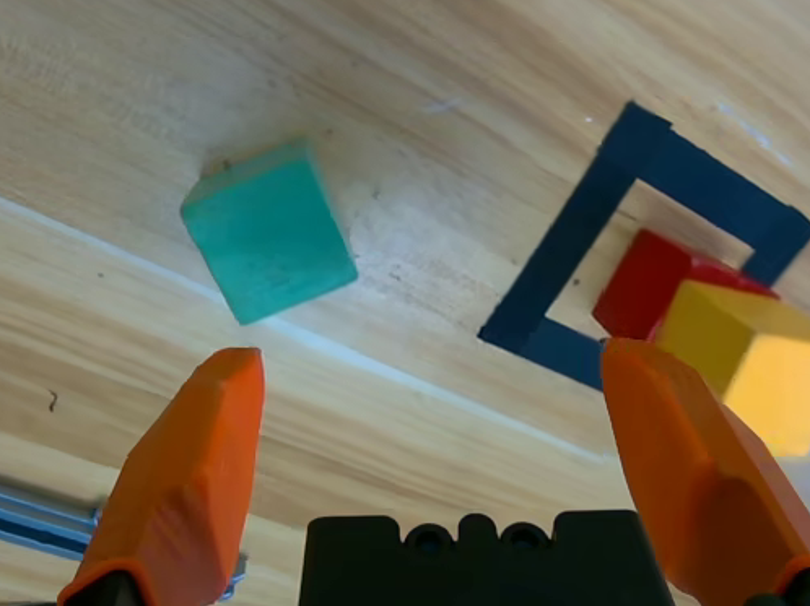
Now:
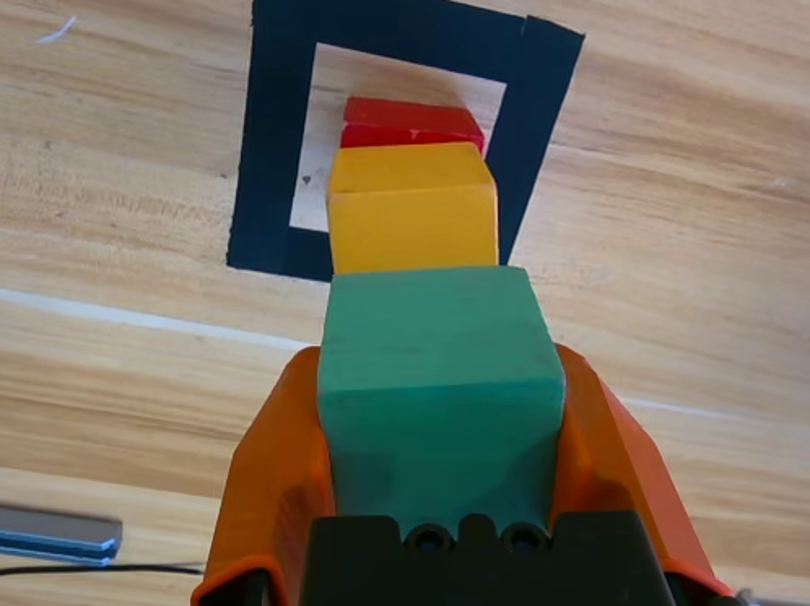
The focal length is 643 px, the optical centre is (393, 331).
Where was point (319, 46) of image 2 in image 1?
[637, 181]
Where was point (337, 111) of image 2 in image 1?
[626, 235]
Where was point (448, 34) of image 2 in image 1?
[731, 201]
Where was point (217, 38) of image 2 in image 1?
[564, 151]
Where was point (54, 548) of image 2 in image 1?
hidden
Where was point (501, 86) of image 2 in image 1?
[750, 251]
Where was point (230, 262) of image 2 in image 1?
[481, 334]
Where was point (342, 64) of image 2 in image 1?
[647, 199]
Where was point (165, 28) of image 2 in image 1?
[528, 131]
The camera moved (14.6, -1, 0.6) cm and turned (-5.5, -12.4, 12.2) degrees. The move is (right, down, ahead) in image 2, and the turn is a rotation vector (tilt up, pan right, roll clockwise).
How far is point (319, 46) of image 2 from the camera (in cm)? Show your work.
Same point in image 1: (637, 181)
Lens distortion: small
Corrected for the turn = (637, 181) rotated by (5.5, 12.4, -12.2) degrees = (772, 21)
Disparity in x = 772 − 319 = 453 px
Pixels from centre = 772 − 393 = 379 px
Depth = (focal length × move right − pixels from centre × move ahead) / disparity = (643 × 14.6 − 379 × 0.6) / 453 = (9387.8 − 227.4) / 453 = 9160.4 / 453 = 20.2 cm
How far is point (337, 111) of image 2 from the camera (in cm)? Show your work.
Same point in image 1: (626, 235)
Lens distortion: small
Corrected for the turn = (626, 235) rotated by (5.5, 12.4, -12.2) degrees = (769, 87)
Disparity in x = 769 − 337 = 432 px
Pixels from centre = 769 − 393 = 376 px
Depth = (focal length × move right − pixels from centre × move ahead) / disparity = (643 × 14.6 − 376 × 0.6) / 432 = (9387.8 − 225.6) / 432 = 9162.2 / 432 = 21.2 cm
